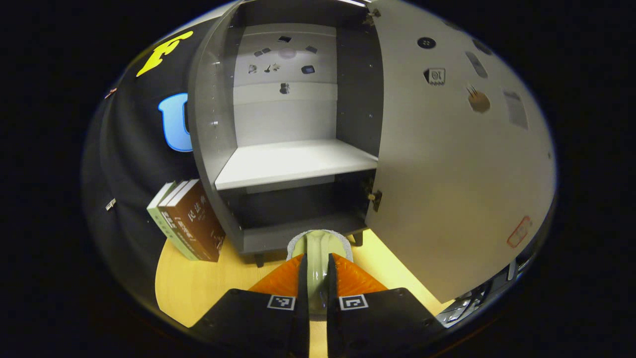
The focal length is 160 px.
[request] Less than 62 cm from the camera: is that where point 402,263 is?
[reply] yep
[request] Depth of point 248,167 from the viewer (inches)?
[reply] The depth is 12.1 in.
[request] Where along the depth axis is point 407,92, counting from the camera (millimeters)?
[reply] Depth: 211 mm.
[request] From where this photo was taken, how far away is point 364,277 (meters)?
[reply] About 0.091 m from the camera.
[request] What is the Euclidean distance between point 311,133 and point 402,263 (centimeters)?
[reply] My estimate is 53.3 cm.
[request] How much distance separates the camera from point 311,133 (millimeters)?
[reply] It's about 549 mm away.
